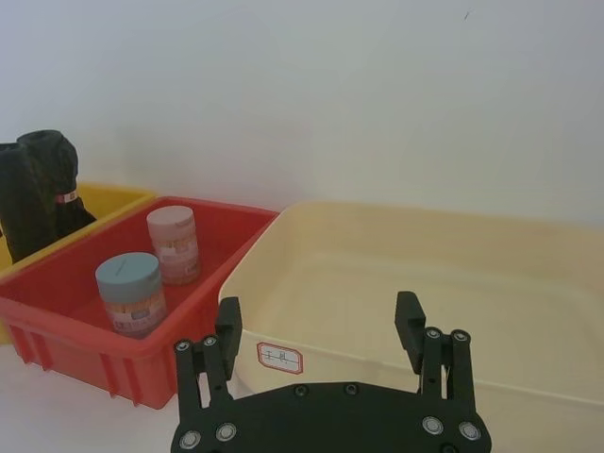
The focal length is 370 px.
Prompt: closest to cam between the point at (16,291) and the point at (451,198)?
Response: The point at (16,291)

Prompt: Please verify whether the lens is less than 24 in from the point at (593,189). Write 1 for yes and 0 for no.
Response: 1

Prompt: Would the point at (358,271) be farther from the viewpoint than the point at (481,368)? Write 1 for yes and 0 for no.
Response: 1

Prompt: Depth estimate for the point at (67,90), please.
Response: Roughly 19.8 in

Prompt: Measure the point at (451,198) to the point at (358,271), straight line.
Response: Roughly 5.4 in

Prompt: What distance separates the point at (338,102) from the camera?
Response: Roughly 16.1 in

